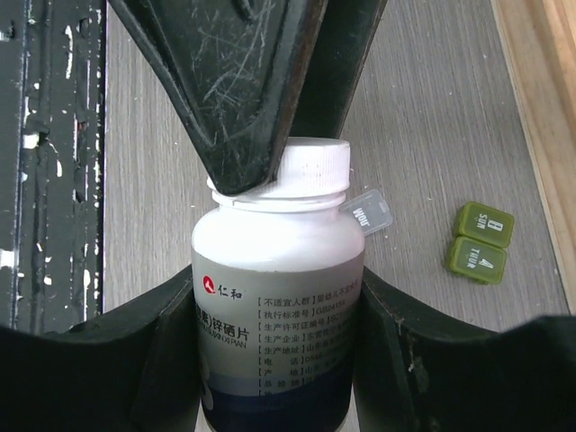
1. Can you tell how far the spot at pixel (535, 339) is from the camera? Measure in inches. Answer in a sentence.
Along the camera's viewing axis, the spot at pixel (535, 339) is 1.4 inches out.
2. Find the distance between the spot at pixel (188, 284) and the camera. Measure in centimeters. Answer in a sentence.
The distance from the camera to the spot at pixel (188, 284) is 10.9 centimeters.
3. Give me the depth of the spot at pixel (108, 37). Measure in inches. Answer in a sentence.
The spot at pixel (108, 37) is at a depth of 12.0 inches.
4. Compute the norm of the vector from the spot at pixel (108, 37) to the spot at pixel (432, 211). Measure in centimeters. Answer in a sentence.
A string stretched from the spot at pixel (108, 37) to the spot at pixel (432, 211) would measure 31.7 centimeters.
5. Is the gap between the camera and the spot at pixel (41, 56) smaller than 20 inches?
Yes
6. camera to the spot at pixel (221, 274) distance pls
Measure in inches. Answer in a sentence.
The estimated depth of the spot at pixel (221, 274) from the camera is 3.5 inches.
